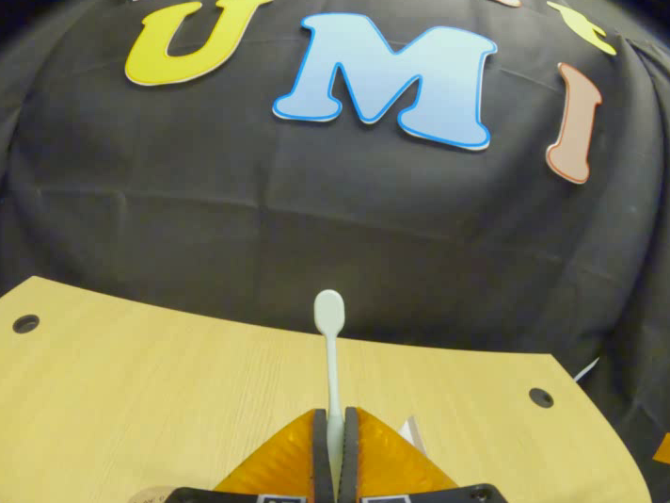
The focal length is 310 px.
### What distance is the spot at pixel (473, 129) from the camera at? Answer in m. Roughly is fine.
0.52

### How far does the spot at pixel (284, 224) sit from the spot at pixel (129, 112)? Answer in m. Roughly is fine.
0.46

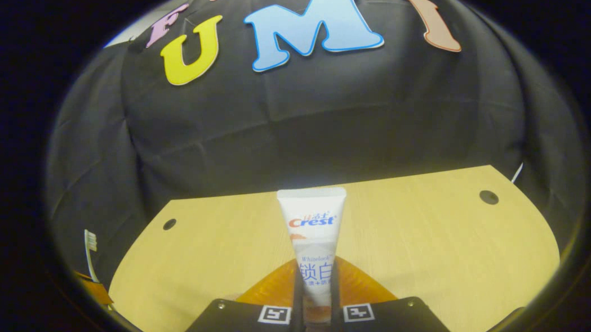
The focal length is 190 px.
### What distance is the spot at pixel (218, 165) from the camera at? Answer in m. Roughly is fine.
0.58

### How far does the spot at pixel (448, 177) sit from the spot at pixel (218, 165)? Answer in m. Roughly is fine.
0.71

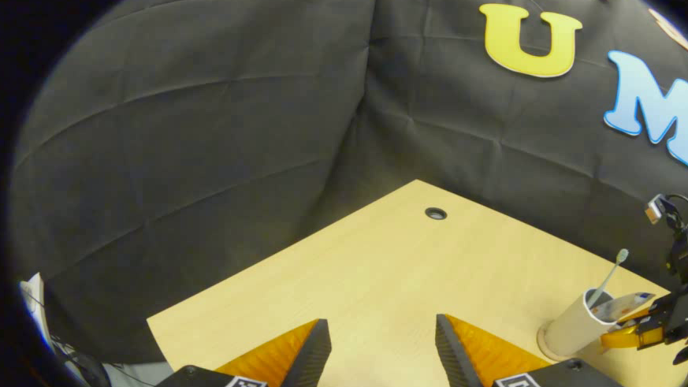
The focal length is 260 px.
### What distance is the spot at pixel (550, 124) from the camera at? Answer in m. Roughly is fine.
0.44

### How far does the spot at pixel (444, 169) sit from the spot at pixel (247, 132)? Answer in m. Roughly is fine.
0.56

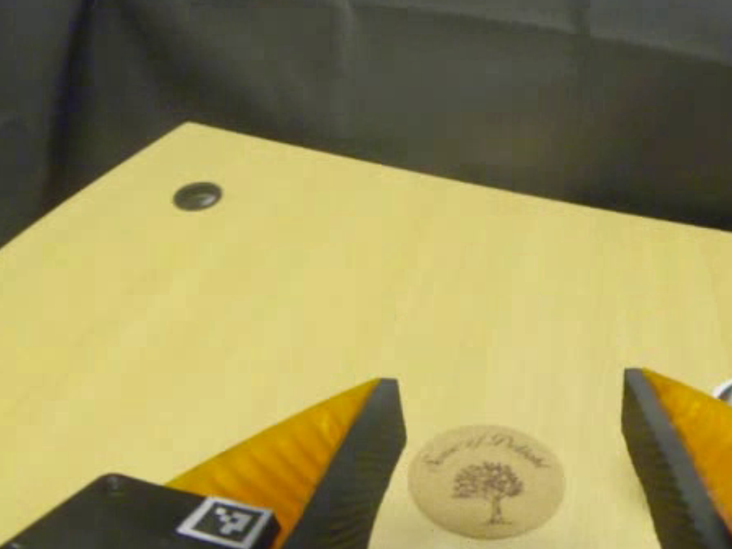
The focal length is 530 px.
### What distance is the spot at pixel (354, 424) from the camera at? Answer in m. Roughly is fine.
0.13

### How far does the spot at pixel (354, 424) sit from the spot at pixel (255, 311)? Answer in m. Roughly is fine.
0.35

